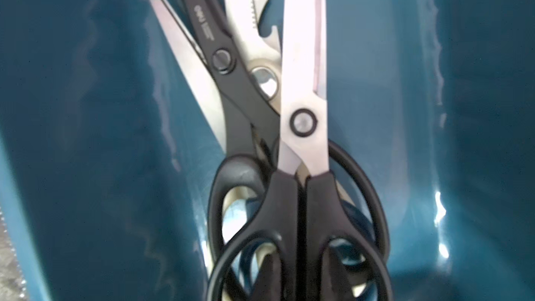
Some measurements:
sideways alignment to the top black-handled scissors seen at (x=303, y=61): 0.3 centimeters right
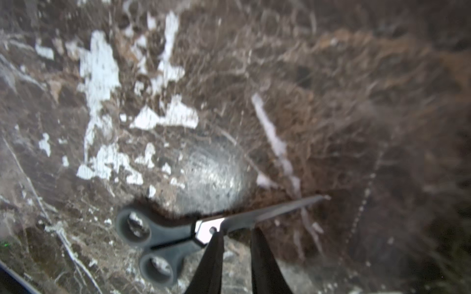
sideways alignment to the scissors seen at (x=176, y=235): 3.9 centimeters left
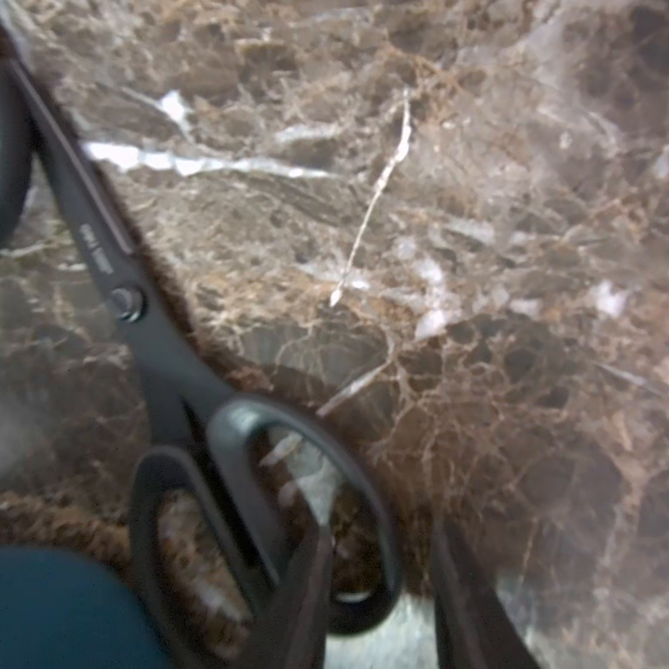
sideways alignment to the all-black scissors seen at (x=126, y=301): 6.8 centimeters left
